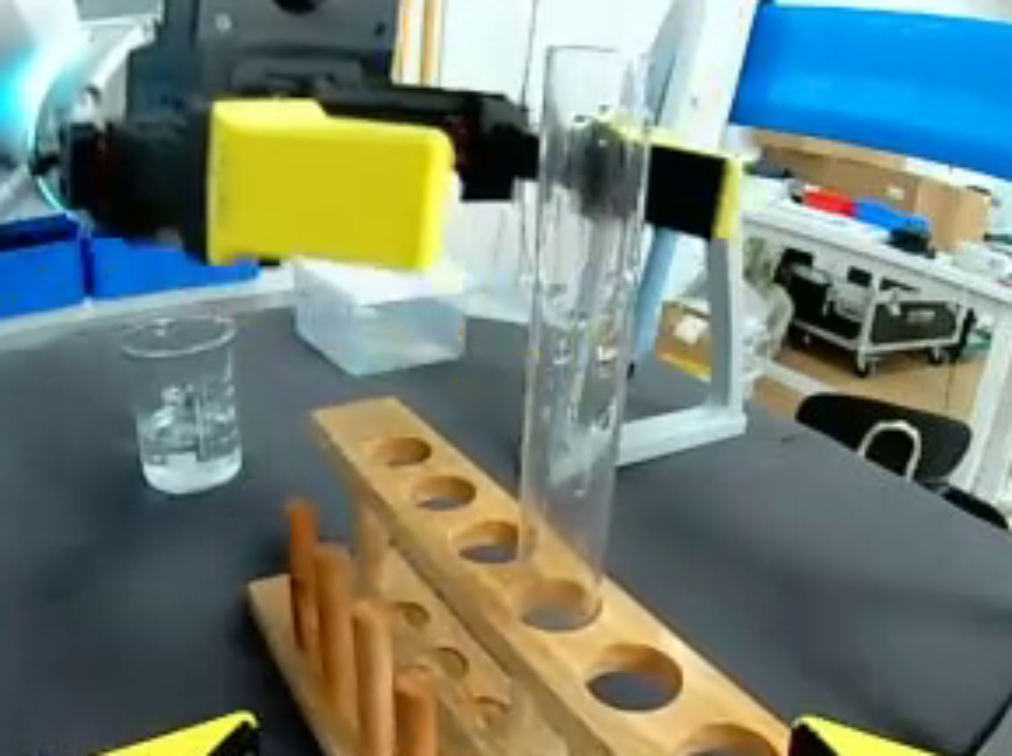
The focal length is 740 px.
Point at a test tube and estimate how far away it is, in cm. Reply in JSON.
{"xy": [590, 194], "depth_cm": 12.8}
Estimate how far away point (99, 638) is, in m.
0.262
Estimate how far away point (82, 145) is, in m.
0.131
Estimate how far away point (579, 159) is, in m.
0.126
